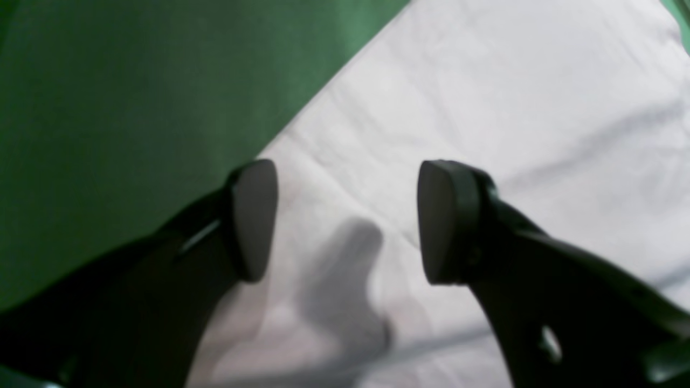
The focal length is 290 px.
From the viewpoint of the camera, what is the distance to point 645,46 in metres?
0.26

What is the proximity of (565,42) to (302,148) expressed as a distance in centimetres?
22.4

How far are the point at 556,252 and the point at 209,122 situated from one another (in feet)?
0.46

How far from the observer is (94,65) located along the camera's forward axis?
0.12 m

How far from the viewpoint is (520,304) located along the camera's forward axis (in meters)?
0.07

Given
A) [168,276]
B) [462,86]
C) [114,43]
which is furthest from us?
[462,86]

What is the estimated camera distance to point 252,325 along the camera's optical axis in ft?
0.40

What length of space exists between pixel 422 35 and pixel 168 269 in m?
0.19

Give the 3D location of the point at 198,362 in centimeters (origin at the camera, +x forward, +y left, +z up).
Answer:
(11.4, 6.0, -6.5)

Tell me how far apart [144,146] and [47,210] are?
0.136 ft

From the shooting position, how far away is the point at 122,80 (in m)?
0.13

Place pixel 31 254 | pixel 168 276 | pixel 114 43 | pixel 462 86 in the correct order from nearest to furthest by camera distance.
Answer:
pixel 168 276, pixel 31 254, pixel 114 43, pixel 462 86

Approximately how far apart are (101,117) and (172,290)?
0.10 metres

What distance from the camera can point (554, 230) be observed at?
18.3cm

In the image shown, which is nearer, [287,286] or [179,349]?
[179,349]

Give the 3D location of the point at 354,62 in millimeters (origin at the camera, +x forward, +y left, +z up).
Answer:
(165, -2, 76)

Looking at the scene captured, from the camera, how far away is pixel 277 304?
127 millimetres

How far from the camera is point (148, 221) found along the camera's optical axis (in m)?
0.12

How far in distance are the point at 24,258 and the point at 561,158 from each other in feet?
0.93

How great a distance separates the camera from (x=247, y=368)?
118 mm

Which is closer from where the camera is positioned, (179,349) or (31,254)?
(179,349)

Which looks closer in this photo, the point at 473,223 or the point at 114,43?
the point at 473,223

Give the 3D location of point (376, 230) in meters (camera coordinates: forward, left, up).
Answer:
(0.148, -0.013, -0.017)
